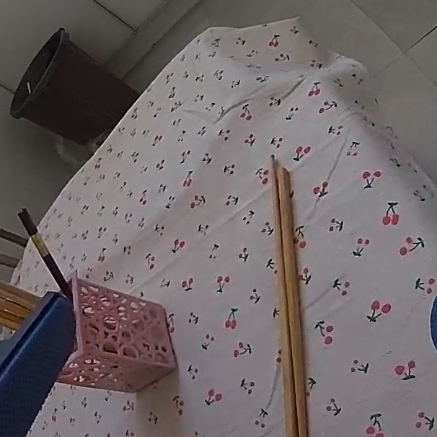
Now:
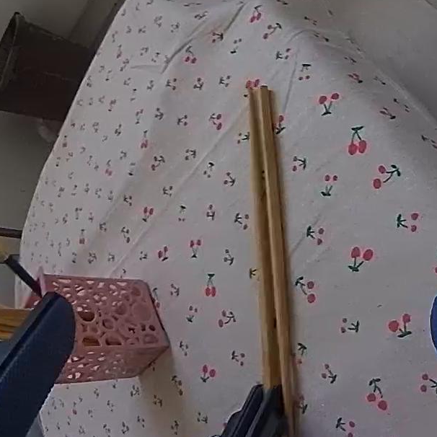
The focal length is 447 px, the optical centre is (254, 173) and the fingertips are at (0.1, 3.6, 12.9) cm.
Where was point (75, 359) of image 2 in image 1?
[86, 362]
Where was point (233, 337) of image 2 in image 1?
[245, 367]
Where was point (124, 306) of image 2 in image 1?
[142, 324]
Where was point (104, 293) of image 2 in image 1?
[125, 308]
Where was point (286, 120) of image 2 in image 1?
[330, 187]
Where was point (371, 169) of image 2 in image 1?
[399, 239]
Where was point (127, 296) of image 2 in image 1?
[146, 316]
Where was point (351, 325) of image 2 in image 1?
[361, 366]
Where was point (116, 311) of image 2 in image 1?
[134, 327]
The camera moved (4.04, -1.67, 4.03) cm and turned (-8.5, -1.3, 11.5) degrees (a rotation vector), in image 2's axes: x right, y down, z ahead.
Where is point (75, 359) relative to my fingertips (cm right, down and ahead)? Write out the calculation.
Same point in image 1: (86, 362)
Lens distortion: too large to triangulate
Depth by eye ≈ 29.2 cm
Right of the camera ≈ -13.3 cm
Down from the camera ≈ 13.9 cm
From the fingertips = (right, down, depth) - fingertips = (-13.3, 13.9, 29.2) - (0.1, 3.6, 12.9) = (-13.4, 10.3, 16.3) cm
If I closed now, would that point be between the fingertips? no
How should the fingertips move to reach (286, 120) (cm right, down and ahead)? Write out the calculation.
Same point in image 1: (330, 187)
Lens distortion: small
Without the rotation = (330, 187) rotated by (8.5, 1.3, -11.5) degrees = (336, 104)
Disparity in x = 336 - 286 = 50 px
Pixels from centre = 336 - 254 = 82 px
Depth = (focal length · move right - pixels from centre · move ahead) / disparity = (447 · 4.04 - 82 · 4.03) / 50 = (1805.88 - 330.46) / 50 = 1475.42 / 50 = 29.5 cm
Right of the camera = (x - centre x) · depth / focal length = (286 - 254) · 29.5 / 447 = 2.1 cm
Down from the camera = (y - centre y) · depth / focal length = (120 - 173) · 29.5 / 447 = -3.5 cm
From the fingertips = (right, down, depth) - fingertips = (2.1, -3.5, 29.5) - (0.1, 3.6, 12.9) = (2.0, -7.1, 16.6) cm
If I closed now, would that point be between the fingertips? no
